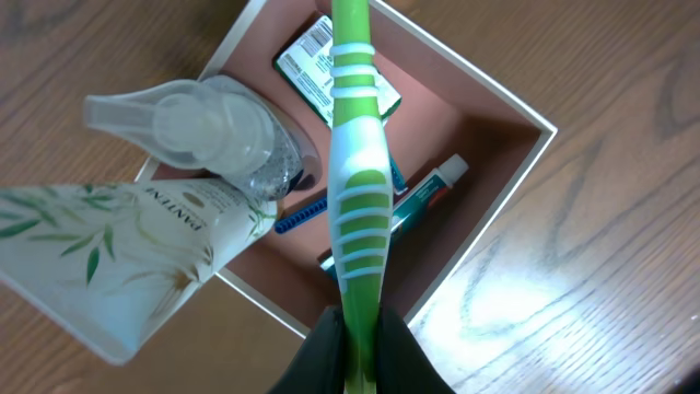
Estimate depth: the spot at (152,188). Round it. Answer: From the lens, the spot at (152,188) is about 0.17 meters away.
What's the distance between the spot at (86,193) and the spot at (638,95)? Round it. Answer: The actual distance between the spot at (86,193) and the spot at (638,95) is close to 0.37 meters.
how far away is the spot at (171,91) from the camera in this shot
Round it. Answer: The distance from the camera to the spot at (171,91) is 0.14 meters.
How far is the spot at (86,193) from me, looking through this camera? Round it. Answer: The spot at (86,193) appears at a camera distance of 0.14 meters.
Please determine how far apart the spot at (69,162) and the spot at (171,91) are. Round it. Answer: As the crow flies, the spot at (69,162) to the spot at (171,91) is 0.26 meters.
